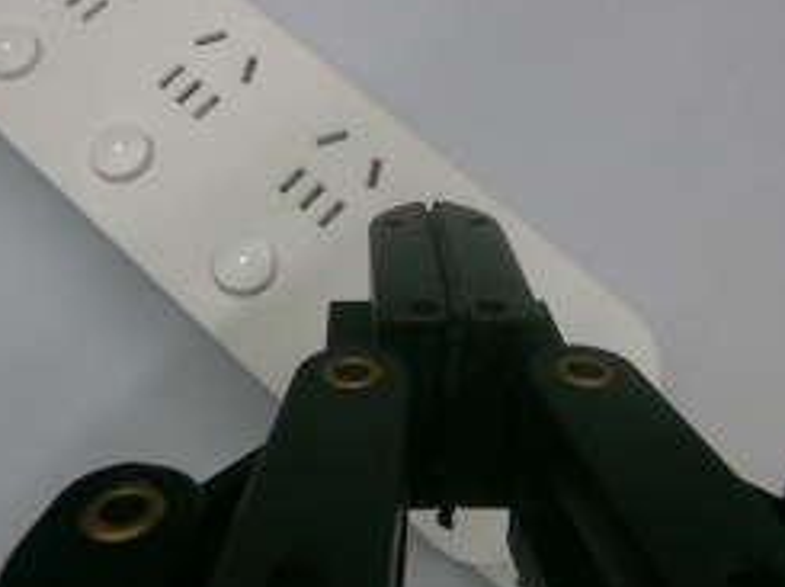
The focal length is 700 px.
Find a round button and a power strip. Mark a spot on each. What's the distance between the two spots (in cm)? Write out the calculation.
Round button: pixel (248, 255), depth ≈ 16.1 cm
Power strip: pixel (229, 158), depth ≈ 16.9 cm
Gap in the image plane ≈ 2.5 cm
Depth gap = 16.9 − 16.1 = 0.8 cm
Total distance = √(gap in the image plane² + depth gap²) = √(2.5² + 0.8²) = 2.6 cm
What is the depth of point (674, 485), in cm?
6.1
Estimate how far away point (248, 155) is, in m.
0.169
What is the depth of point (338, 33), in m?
0.213
